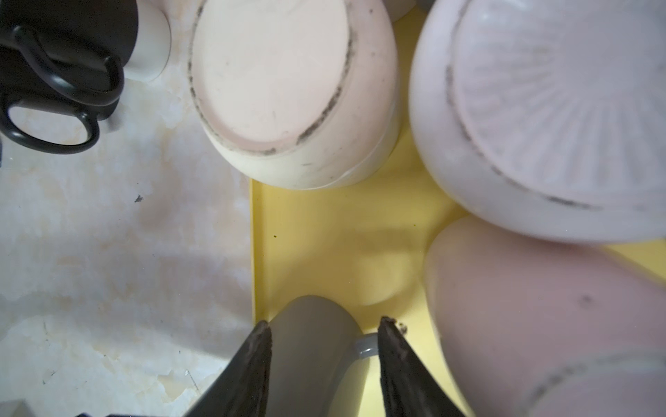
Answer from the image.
Input: To slide the handle at pixel x=88, y=96 away from the centre of the photo, which side of it should I push, left or right?
Output: right
Input: To push the handle at pixel x=88, y=96 toward the cream mug at pixel x=292, y=68, should I put my hand on the left or right side of the handle at pixel x=88, y=96, as seen from the camera?
Output: left
Input: In a depth map from this camera where larger values mean farther, would the handle at pixel x=88, y=96 have a smaller value than the cream mug at pixel x=292, y=68?
Output: no
